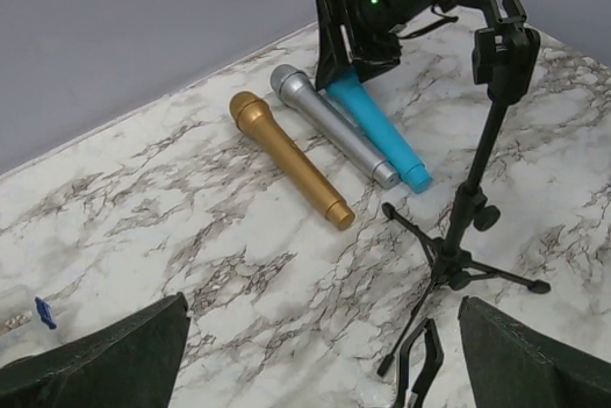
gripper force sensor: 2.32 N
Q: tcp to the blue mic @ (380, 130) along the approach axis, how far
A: 394 millimeters
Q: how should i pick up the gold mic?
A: grip it around the middle of the handle
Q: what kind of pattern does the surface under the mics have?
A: white marble with dark veins
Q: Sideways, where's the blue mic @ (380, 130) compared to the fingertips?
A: Right 54 millimeters
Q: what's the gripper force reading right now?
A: 2.32 N
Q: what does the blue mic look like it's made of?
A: plastic
